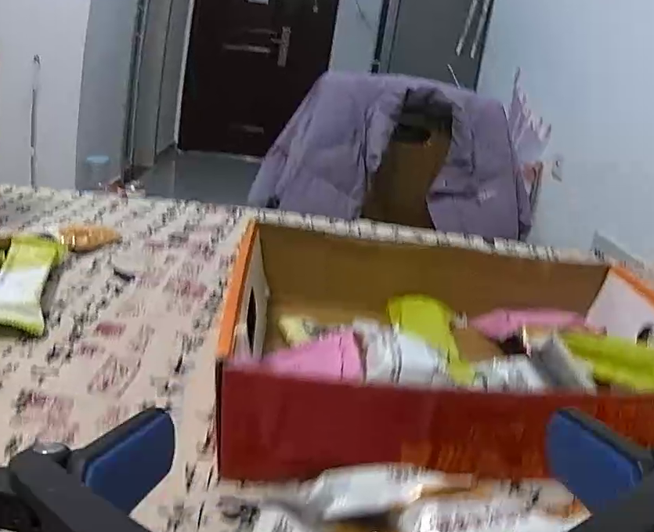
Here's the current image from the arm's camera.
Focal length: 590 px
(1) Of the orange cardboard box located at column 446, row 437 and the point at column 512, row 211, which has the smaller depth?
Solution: The orange cardboard box located at column 446, row 437.
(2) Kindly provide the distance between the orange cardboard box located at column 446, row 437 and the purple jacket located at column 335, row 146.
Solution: ~1.04 m.
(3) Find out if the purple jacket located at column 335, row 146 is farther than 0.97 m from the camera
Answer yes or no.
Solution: Yes.
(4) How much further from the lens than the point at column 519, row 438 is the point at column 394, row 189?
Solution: ~1.03 m.
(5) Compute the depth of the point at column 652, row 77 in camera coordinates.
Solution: ~1.39 m.
